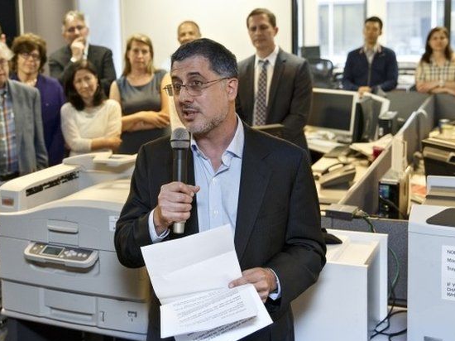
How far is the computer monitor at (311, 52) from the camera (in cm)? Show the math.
Edge pixels: (299, 52), (320, 52)
Real size ≈ 26.9 cm
Apparent size = 320 - 299 = 21 px
Focal length ≈ 770 px
Depth = focal length * real size / apparent size = 770 * 26.9 / 21 = 986.3 cm
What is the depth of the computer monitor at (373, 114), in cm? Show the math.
Edge pixels: (369, 93), (369, 141)
Real size ≈ 35.1 cm
Apparent size = 141 - 93 = 48 px
Depth = focal length * real size / apparent size = 770 * 35.1 / 48 = 563.1 cm
